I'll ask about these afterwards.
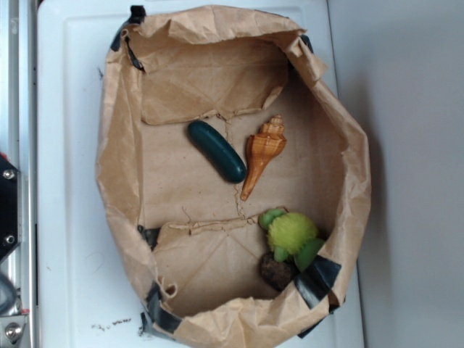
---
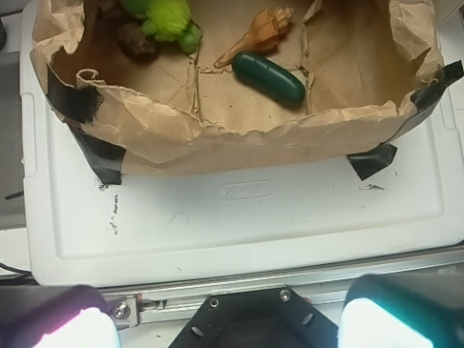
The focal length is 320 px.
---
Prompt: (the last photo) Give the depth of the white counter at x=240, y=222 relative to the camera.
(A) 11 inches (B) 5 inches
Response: (A) 11 inches

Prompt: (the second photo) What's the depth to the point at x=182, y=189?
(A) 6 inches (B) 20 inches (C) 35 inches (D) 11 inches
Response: (D) 11 inches

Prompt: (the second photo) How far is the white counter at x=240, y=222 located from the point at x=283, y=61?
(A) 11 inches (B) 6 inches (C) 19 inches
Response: (B) 6 inches

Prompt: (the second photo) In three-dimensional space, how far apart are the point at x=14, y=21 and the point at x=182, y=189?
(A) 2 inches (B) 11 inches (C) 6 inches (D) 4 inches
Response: (B) 11 inches

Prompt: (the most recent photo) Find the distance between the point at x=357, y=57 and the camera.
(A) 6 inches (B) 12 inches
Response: (B) 12 inches

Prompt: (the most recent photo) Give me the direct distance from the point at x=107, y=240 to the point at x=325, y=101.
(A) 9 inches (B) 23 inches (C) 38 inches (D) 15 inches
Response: (A) 9 inches

